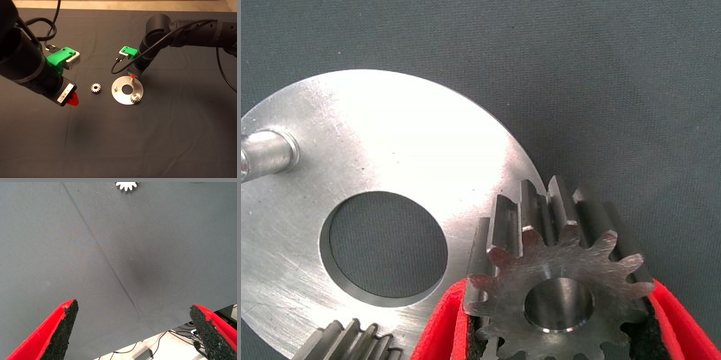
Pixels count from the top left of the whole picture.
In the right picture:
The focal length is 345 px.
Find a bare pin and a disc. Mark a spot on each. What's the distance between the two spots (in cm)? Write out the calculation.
Bare pin: at (264, 152), depth ≈ 10.7 cm
Disc: at (367, 143), depth ≈ 12.1 cm
Gap in the image plane ≈ 2.7 cm
Depth gap = 12.1 - 10.7 = 1.4 cm
Distance = √(gap in the image plane² + depth gap²) = √(2.7² + 1.4²) = 3.0 cm
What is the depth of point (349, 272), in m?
0.143
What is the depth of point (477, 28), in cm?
11.9
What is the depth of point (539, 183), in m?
0.129
